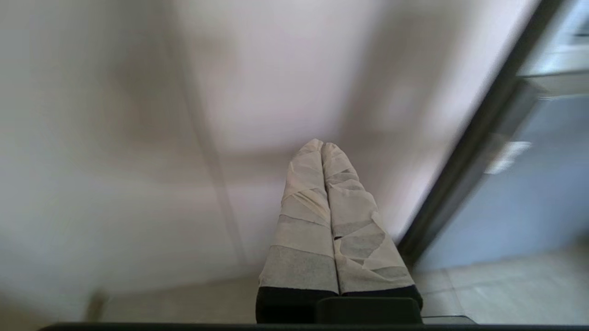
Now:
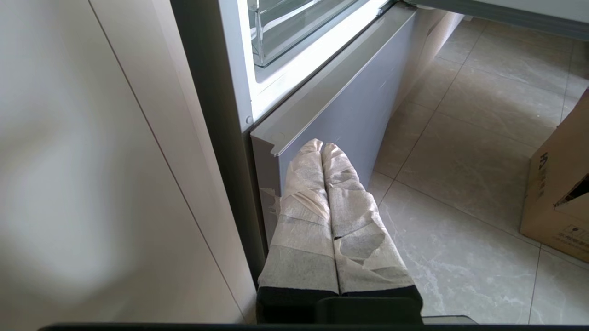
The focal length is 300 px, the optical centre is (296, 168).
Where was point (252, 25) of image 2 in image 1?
out of view
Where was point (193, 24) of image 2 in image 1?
out of view
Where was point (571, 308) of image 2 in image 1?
out of view
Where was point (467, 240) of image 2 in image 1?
[569, 284]
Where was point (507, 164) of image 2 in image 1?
out of view
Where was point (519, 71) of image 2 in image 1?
out of view
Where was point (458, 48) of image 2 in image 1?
out of view
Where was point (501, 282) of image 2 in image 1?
out of view
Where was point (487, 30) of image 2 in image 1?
out of view
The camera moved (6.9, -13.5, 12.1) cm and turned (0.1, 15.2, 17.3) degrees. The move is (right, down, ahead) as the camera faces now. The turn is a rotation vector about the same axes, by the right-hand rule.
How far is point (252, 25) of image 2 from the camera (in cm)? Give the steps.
Match in image 1: out of view, so can't triangulate
Estimated depth ~ 34.5 cm
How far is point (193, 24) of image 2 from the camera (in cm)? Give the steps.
Match in image 1: out of view, so can't triangulate
Estimated depth ~ 29.7 cm
